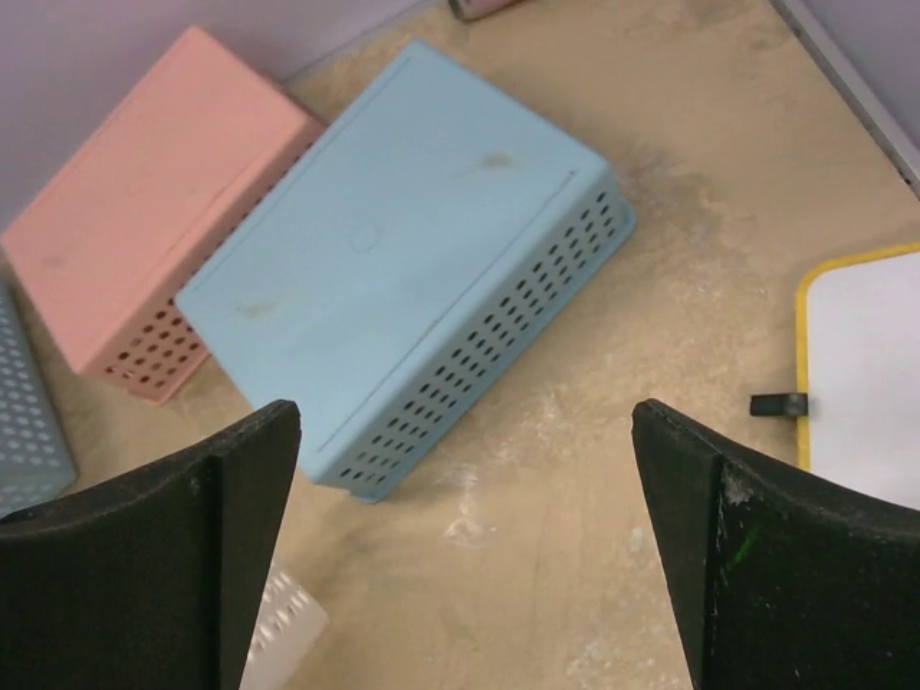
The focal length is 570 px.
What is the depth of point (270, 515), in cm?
12.9
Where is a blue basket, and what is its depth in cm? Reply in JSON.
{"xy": [442, 222], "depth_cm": 36.0}
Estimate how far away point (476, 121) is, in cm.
37.1
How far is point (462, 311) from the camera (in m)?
0.34
